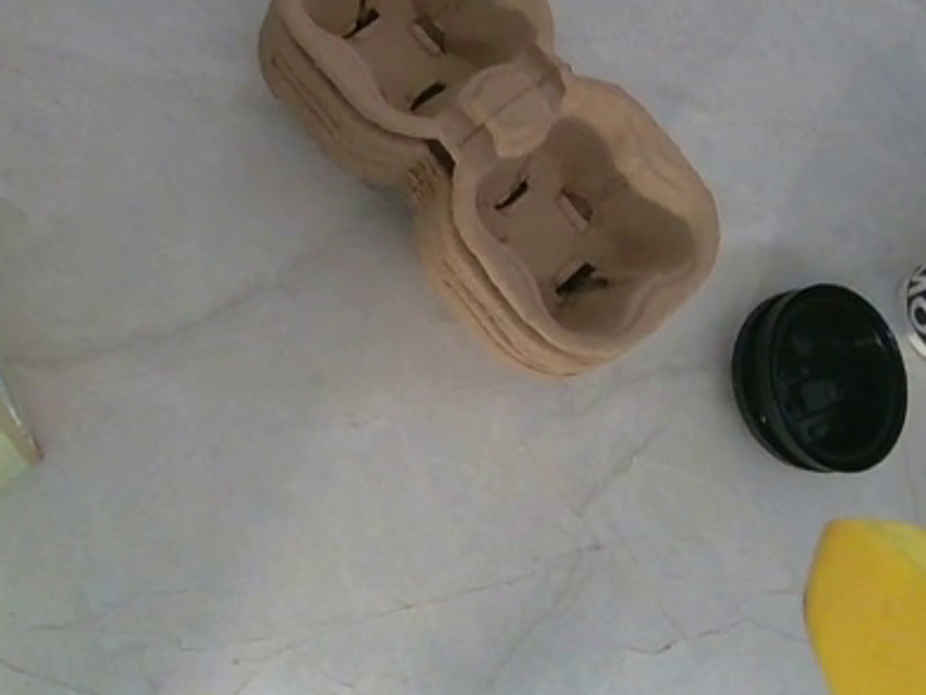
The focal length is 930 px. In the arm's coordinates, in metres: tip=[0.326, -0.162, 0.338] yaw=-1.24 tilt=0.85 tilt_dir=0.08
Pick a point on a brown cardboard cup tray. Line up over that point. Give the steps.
Brown cardboard cup tray: pixel (480, 159)
Spot straight below the gripper: (129, 569)
Gap right in the picture: about 0.120 m
Gap up in the picture: about 0.152 m
Picture right, in the arm's axes = (cos(yaw), sin(yaw)) = (cos(-1.24), sin(-1.24)) = (0.325, -0.946)
Picture up, in the arm's axes = (-sin(yaw), cos(yaw)) = (0.946, 0.325)
Move = gap right * picture right + gap up * picture up = 0.120 * (0.325, -0.946) + 0.152 * (0.946, 0.325) = (0.183, -0.064) m
New position = tip + move = (0.326, -0.162) + (0.183, -0.064) = (0.509, -0.226) m
Distance to move = sqrt(0.183^2 + (-0.064)^2) = 0.194 m
Lined up already (within 0.02 m)? 0.194 >= 0.02, so no
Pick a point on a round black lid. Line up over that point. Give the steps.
Round black lid: pixel (818, 379)
Spot straight below the gripper: (129, 569)
Gap right in the picture: about 0.328 m
Gap up in the picture: about 0.086 m
Picture right, in the arm's axes = (cos(yaw), sin(yaw)) = (cos(-1.24), sin(-1.24)) = (0.325, -0.946)
Picture up, in the arm's axes = (-sin(yaw), cos(yaw)) = (0.946, 0.325)
Move = gap right * picture right + gap up * picture up = 0.328 * (0.325, -0.946) + 0.086 * (0.946, 0.325) = (0.188, -0.282) m
New position = tip + move = (0.326, -0.162) + (0.188, -0.282) = (0.514, -0.444) m
Distance to move = sqrt(0.188^2 + (-0.282)^2) = 0.339 m
Lined up already (within 0.02 m)? 0.339 >= 0.02, so no
